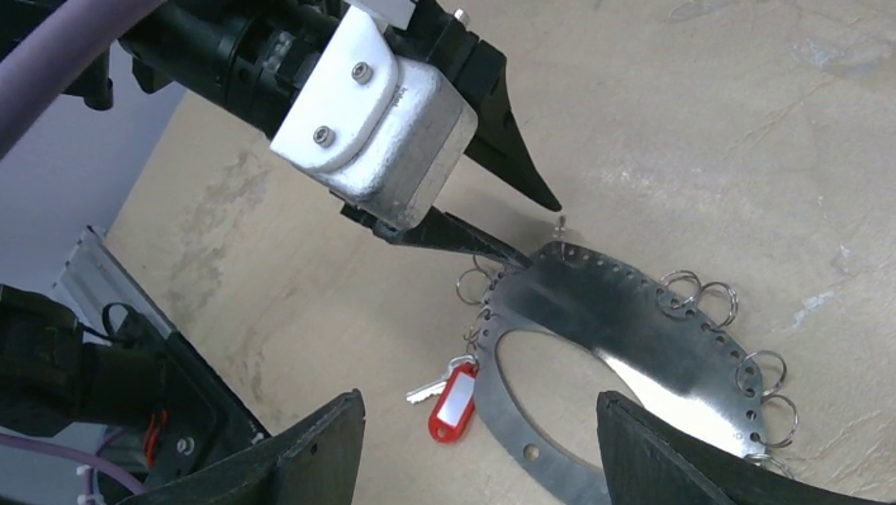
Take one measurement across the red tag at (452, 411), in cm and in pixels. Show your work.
True size: about 5.0 cm
Opposite edges: (437, 441), (476, 364)
Size in the image = sqrt((476 - 437)^2 + (441 - 364)^2) = 86 px
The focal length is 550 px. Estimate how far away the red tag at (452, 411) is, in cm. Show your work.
Distance = focal length * true size / size in the image = 550 * 5.0 / 86 = 32.0 cm
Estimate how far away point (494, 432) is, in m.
0.31
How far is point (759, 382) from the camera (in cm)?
24.8
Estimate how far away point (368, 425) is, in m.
0.36
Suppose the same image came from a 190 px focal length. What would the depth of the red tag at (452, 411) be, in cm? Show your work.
Distance = focal length * true size / size in the image = 190 * 5.0 / 86 = 11.0 cm
